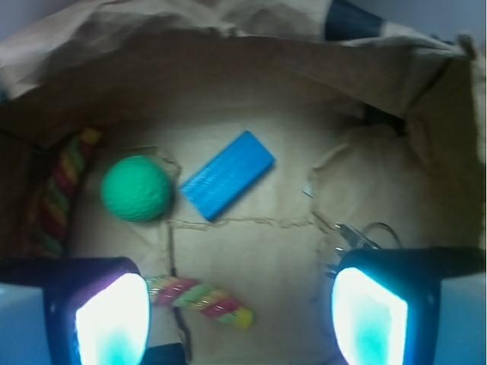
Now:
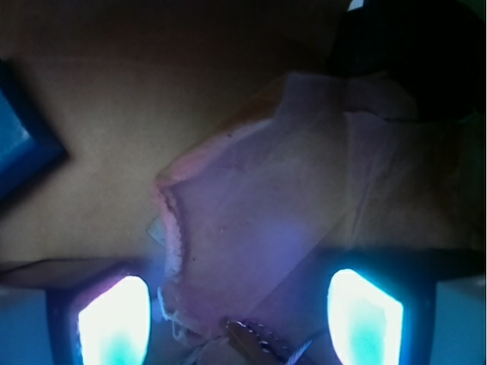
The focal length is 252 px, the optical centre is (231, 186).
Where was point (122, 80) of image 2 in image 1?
[289, 139]
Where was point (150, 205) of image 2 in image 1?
[303, 181]
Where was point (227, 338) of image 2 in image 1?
[337, 231]
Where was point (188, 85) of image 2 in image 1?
[311, 137]
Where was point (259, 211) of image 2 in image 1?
[344, 179]
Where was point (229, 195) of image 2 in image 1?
[332, 174]
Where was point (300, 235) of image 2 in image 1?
[363, 188]
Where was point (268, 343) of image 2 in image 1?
[355, 232]
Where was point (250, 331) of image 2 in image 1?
[347, 227]
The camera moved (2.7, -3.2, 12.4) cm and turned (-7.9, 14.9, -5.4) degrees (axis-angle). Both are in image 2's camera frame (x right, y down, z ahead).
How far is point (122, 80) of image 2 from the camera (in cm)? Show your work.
Same point in image 1: (289, 139)
Lens distortion: small
Corrected for the turn = (289, 139) rotated by (7.9, -14.9, 5.4) degrees = (229, 106)
Parallax in x = 229 - 122 = 107 px
Pixels from centre = 229 - 231 = -2 px
Depth = (focal length * move right - pixels from centre * move ahead) / parallax = (252 * 2.7 - (-2) * 12.4) / 107 = (680.4 - (-24.8)) / 107 = 705.2 / 107 = 6.6 cm
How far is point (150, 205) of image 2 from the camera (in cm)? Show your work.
Same point in image 1: (303, 181)
Lens distortion: small
Corrected for the turn = (303, 181) rotated by (7.9, -14.9, 5.4) degrees = (238, 150)
Parallax in x = 238 - 150 = 88 px
Pixels from centre = 238 - 231 = 7 px
Depth = (focal length * move right - pixels from centre * move ahead) / parallax = (252 * 2.7 - 7 * 12.4) / 88 = (680.4 - 86.8) / 88 = 593.6 / 88 = 6.7 cm
